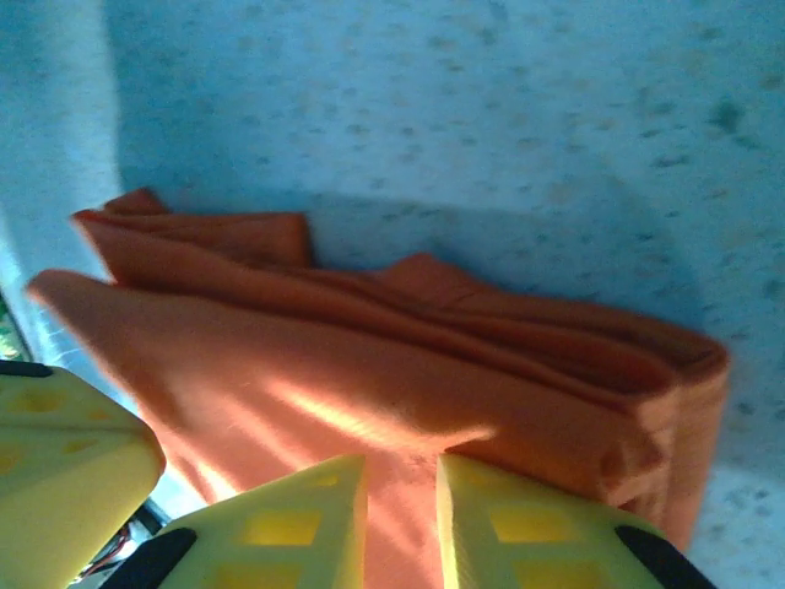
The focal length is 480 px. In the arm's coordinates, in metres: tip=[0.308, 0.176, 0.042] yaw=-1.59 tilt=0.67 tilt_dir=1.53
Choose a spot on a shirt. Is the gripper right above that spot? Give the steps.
Shirt: at (368, 356)
Going straight down, the gripper lands at: (412, 466)
Gap right in the picture ≈ -0.014 m
Gap up in the picture ≈ 0.019 m
Picture right, in the arm's axes = (cos(yaw), sin(yaw)) = (cos(-1.59), sin(-1.59)) = (-0.019, -1.000)
Picture up, in the arm's axes = (-sin(yaw), cos(yaw)) = (1.000, -0.019)
Move = gap right × picture right + gap up × picture up = -0.014 × (-0.019, -1.000) + 0.019 × (1.000, -0.019) = (0.019, 0.014) m
Goal = tip + move = (0.308, 0.176) + (0.019, 0.014) = (0.327, 0.190) m
Distance to move = √(0.019² + 0.014²) = 0.024 m
Lined up (within 0.02 m)? 0.024 ≥ 0.02, so no
